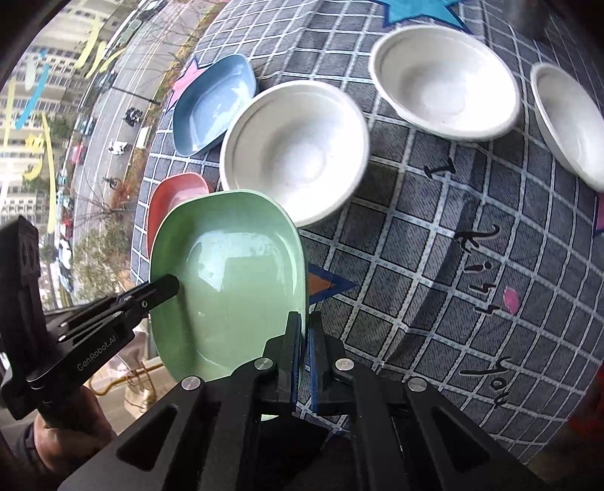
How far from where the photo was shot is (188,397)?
2.20 inches

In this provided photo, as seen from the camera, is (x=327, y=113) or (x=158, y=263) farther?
(x=327, y=113)

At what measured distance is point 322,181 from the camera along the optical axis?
22.9 centimetres

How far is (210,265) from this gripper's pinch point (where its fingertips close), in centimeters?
8.9

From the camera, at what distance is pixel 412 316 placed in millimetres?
219

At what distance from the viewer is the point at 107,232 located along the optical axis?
171.1 centimetres

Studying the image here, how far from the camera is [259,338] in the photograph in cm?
15.1

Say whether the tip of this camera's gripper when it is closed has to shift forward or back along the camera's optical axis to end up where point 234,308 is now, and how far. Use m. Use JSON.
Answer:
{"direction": "forward", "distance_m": 0.029}

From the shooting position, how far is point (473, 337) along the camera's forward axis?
0.632 feet

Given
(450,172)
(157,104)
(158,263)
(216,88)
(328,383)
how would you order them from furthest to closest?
(157,104) → (216,88) → (450,172) → (158,263) → (328,383)

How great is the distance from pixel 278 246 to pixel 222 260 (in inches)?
1.86

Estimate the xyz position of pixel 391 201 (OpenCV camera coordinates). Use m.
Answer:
(0.088, -0.057, 0.219)

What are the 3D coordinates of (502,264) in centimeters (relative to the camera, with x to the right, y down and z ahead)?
(20.6, 0.6, 17.7)

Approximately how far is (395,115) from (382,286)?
7.45 inches

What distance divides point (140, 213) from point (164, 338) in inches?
13.55

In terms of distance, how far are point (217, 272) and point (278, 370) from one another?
0.359ft

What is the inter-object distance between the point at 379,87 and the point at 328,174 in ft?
0.364

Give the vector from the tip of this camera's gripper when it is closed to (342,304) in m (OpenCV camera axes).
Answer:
(0.040, 0.013, 0.117)

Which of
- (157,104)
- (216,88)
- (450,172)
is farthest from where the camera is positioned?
(157,104)

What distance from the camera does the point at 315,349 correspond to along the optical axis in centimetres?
8.8

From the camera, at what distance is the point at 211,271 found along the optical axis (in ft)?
0.552

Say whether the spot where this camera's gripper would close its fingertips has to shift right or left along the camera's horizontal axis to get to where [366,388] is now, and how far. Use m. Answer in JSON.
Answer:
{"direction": "right", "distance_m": 0.018}

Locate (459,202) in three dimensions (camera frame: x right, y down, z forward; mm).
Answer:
(157, -56, 193)

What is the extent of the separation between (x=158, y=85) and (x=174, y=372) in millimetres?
2895

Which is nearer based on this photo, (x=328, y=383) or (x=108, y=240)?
(x=328, y=383)

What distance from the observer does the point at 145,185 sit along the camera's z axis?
0.368 metres

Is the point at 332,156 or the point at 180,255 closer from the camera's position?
the point at 180,255
